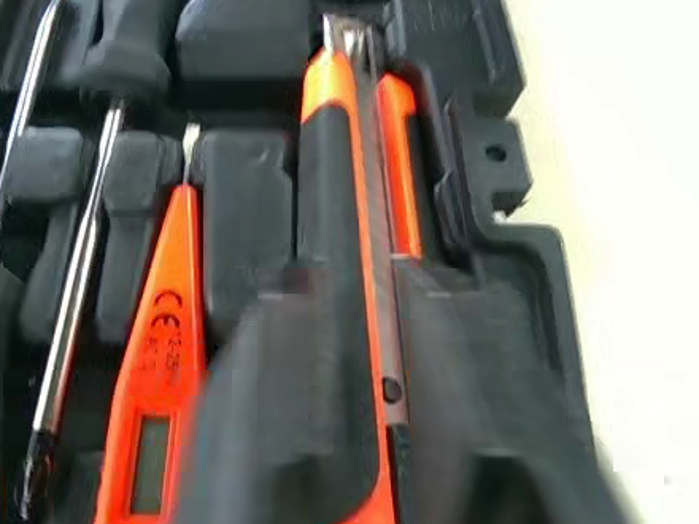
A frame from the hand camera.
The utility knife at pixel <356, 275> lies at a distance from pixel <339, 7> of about 10.2 centimetres.
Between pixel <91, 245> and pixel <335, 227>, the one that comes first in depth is pixel <335, 227>.
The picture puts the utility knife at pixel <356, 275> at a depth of 10.7 centimetres.
